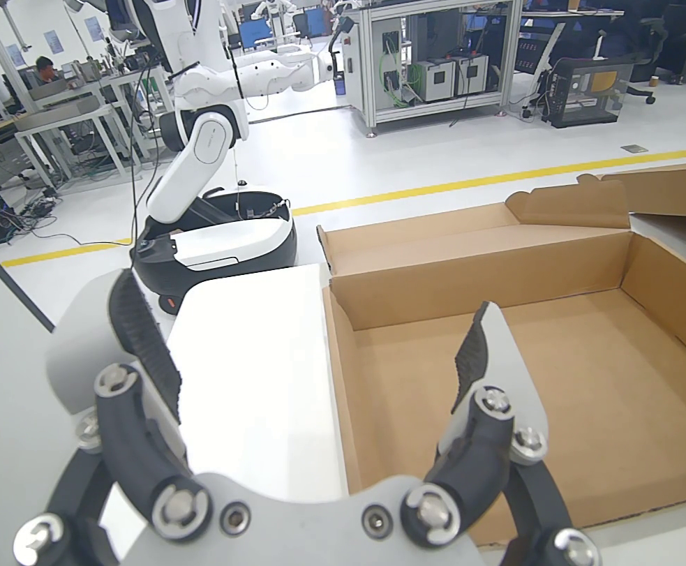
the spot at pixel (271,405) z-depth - 0.316 m
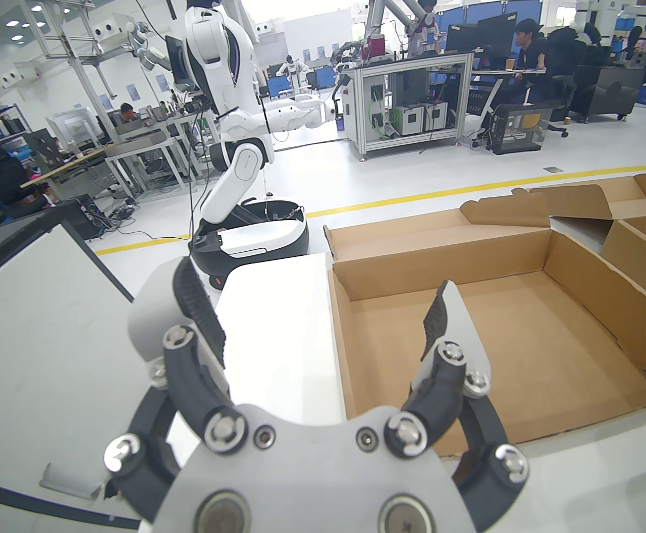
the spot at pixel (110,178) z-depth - 3.153 m
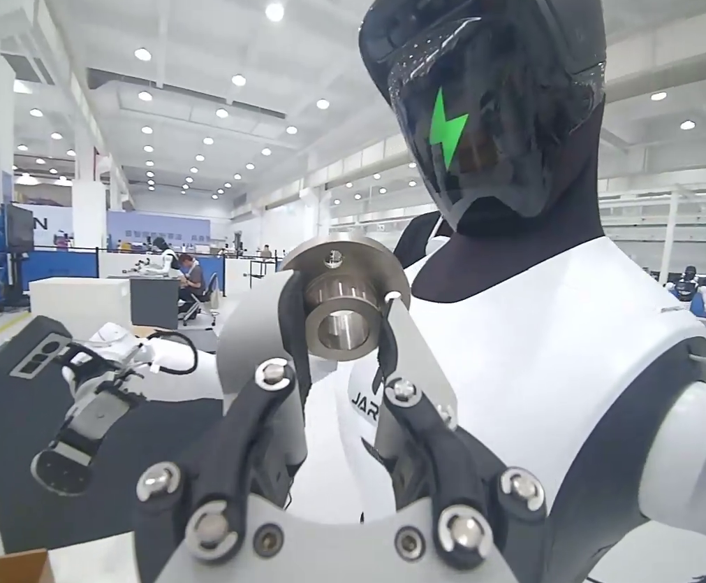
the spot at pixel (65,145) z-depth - 6.427 m
